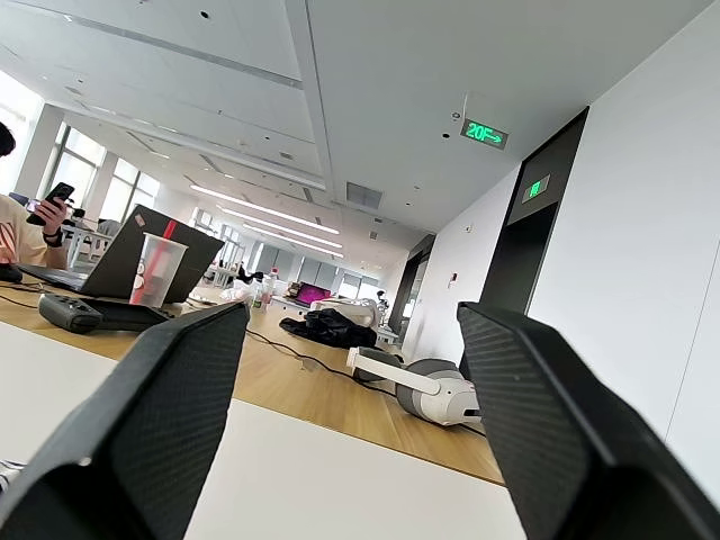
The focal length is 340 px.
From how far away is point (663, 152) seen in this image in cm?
129.5

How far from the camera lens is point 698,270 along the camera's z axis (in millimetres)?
1014

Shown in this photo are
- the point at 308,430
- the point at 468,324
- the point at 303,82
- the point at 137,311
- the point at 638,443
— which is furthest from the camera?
the point at 303,82

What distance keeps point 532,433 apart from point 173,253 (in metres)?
0.807

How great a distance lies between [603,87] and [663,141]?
707 millimetres

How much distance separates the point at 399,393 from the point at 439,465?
0.180m

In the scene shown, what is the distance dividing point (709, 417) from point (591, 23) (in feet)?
5.421

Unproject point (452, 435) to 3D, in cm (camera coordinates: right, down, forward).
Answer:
(15.6, 23.7, 55.9)

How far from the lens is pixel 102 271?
75.6 centimetres

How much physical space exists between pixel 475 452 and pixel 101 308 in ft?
2.089

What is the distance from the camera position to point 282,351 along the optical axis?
80.7cm

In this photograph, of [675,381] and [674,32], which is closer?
[675,381]

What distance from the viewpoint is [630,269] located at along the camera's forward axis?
4.198 ft

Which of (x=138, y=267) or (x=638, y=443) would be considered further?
(x=138, y=267)

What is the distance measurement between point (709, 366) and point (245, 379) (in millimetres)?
1174

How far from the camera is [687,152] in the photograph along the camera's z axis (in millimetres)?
1180

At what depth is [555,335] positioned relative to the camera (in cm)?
7.0

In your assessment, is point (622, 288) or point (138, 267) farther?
point (622, 288)

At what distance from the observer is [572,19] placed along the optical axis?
1.511 meters

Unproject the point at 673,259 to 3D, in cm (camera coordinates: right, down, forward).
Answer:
(103.6, -10.4, 111.4)

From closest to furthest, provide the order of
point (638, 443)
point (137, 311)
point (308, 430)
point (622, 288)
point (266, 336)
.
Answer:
point (638, 443), point (308, 430), point (137, 311), point (266, 336), point (622, 288)

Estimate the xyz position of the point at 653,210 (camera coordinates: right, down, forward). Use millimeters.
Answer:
(1094, -297, 1260)

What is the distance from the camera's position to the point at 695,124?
1178 millimetres
